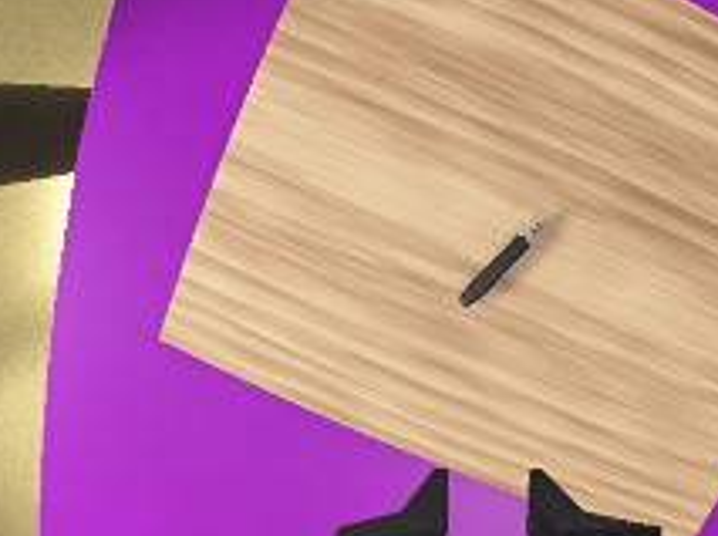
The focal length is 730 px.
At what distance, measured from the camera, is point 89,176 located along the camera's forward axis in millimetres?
353

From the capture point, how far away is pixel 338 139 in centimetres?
33.0

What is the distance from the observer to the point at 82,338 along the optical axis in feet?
1.219

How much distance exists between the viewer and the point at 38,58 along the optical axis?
4.190ft

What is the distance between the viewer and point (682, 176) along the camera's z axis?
310mm

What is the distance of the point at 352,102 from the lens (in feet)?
1.069

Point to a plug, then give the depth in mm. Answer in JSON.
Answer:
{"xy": [500, 264], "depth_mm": 322}

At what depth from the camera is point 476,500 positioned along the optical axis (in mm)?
357

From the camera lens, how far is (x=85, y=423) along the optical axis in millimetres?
382

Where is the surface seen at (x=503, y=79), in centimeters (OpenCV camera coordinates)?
(6.4, -8.5, 31.3)

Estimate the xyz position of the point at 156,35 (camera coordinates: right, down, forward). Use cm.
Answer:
(-10.1, -11.1, 33.3)
